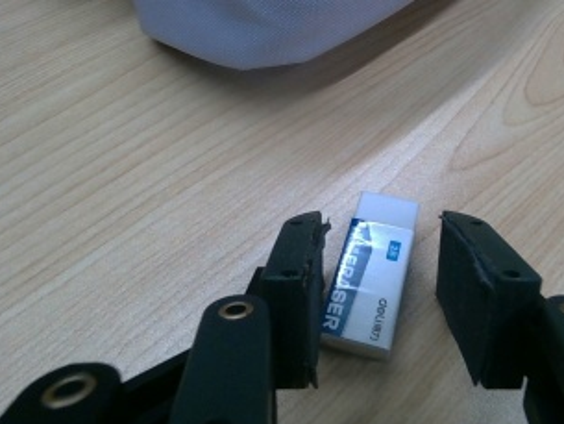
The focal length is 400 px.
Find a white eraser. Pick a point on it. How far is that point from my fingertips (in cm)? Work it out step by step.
Where the fingertips would meet: pixel (376, 249), depth ≈ 11.4 cm
White eraser: pixel (370, 273), depth ≈ 10.5 cm
Forward = object depth - fingertip depth = 10.5 - 11.4 = -0.9 cm
Right of the fingertips ≈ -0.2 cm
Down from the fingertips ≈ 0.6 cm
Straight-line distance = sqrt(forward^2 + right^2 + down^2) = sqrt((-0.9)^2 + (-0.2)^2 + 0.6^2) = 1.1 cm
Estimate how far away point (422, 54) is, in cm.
16.3
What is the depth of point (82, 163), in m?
0.135
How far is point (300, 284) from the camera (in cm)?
7.1
